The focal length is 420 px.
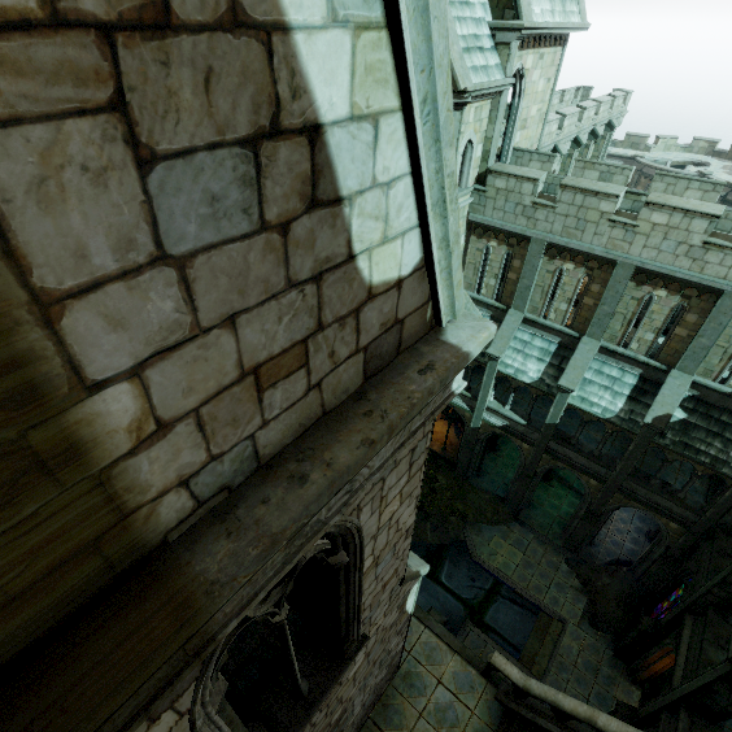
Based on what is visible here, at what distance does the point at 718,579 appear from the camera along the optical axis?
13.7 m

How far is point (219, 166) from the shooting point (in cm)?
141

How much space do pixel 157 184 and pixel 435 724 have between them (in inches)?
584

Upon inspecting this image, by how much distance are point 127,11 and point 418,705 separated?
15.2 meters

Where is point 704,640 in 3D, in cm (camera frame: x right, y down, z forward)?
(1044, 849, 1334)

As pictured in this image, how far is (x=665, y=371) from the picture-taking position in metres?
16.2

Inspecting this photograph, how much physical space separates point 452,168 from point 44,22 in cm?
196

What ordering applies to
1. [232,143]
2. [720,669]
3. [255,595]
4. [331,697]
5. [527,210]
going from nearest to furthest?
[232,143]
[255,595]
[331,697]
[720,669]
[527,210]

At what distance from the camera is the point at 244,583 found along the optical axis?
2178 mm

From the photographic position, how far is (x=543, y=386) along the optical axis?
1840 cm

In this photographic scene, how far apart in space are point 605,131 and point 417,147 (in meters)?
34.8

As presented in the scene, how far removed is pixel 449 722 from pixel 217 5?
15286 mm

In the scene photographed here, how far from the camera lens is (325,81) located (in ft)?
5.24

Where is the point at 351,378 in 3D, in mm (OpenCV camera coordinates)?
(-104, 80, 2770)

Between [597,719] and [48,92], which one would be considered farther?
[597,719]

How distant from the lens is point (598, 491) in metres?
19.4

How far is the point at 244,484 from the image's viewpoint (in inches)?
90.8

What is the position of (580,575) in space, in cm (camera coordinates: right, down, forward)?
(1052, 1029, 2095)

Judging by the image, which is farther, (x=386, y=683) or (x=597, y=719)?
(x=386, y=683)

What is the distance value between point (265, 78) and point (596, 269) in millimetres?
17441

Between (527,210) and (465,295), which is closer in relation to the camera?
(465,295)

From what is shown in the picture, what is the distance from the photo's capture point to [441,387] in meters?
3.16

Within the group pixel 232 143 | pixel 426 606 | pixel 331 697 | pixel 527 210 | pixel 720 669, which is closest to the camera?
pixel 232 143
